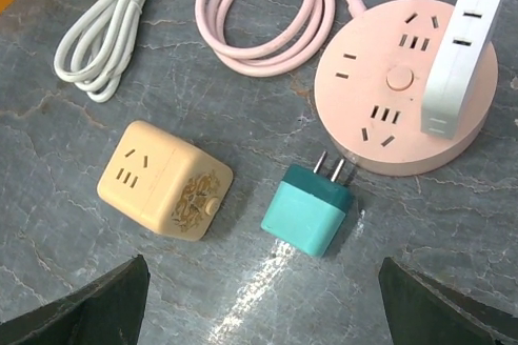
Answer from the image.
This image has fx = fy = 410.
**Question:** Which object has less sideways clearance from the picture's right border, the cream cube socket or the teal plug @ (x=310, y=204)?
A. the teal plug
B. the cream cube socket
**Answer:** A

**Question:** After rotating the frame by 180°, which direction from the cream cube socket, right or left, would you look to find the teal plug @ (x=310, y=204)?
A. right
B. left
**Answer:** B

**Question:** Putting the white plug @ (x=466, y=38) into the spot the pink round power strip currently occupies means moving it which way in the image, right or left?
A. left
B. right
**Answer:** A

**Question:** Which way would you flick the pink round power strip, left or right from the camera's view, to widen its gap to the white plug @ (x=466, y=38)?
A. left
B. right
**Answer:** A

